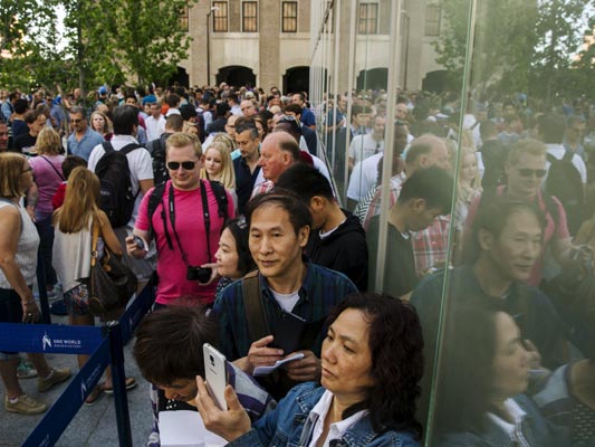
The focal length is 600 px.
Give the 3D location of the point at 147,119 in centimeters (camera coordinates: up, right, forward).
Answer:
(199, -286, 1141)

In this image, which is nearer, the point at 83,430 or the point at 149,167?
the point at 83,430

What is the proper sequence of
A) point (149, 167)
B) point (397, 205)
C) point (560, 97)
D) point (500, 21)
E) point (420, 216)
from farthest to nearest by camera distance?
point (149, 167) > point (397, 205) > point (420, 216) > point (500, 21) > point (560, 97)

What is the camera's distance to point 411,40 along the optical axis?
1981 millimetres

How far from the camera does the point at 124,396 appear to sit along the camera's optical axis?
335 cm

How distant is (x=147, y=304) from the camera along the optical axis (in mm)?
3945

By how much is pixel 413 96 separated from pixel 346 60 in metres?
3.17

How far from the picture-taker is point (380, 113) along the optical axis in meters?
2.82

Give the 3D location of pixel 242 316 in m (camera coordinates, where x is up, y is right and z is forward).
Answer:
(-0.37, -0.22, 2.38)

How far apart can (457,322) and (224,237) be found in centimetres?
176

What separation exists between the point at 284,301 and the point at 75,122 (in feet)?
18.0

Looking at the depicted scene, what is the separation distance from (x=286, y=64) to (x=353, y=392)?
44560 millimetres

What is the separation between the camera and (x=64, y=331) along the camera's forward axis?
10.3 feet

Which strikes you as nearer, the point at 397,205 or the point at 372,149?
the point at 397,205

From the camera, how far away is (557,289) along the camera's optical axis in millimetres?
866

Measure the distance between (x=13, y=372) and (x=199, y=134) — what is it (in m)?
7.75

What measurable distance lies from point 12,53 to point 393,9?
9106 millimetres

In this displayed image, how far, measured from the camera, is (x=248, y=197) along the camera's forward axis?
5.82m

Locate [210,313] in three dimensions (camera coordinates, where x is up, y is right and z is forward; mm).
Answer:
(-361, -350, 2406)

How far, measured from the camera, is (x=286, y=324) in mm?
2314

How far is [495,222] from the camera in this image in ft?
3.63

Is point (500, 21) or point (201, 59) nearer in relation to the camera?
point (500, 21)

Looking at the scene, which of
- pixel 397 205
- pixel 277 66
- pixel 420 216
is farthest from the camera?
pixel 277 66
